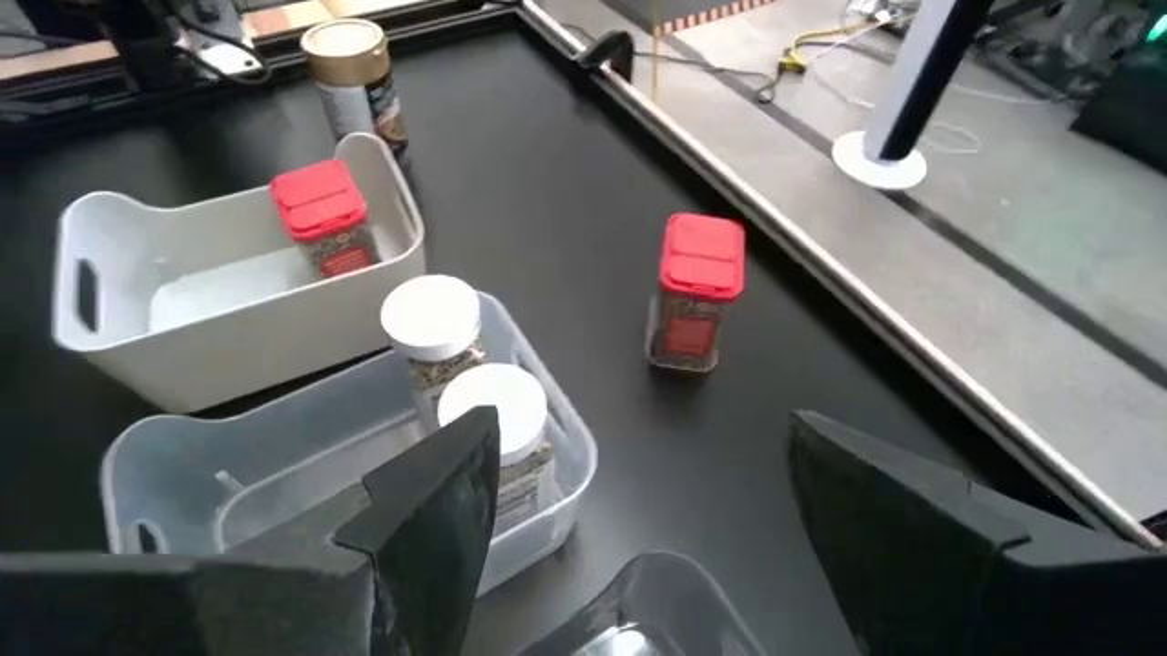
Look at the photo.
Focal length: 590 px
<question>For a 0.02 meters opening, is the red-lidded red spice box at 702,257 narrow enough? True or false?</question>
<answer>False</answer>
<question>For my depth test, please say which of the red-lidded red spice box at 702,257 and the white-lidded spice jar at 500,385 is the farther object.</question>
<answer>The red-lidded red spice box</answer>
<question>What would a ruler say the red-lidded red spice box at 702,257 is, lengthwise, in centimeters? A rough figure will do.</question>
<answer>10 centimeters</answer>
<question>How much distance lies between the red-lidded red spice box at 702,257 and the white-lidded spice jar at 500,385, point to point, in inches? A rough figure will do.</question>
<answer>6 inches</answer>
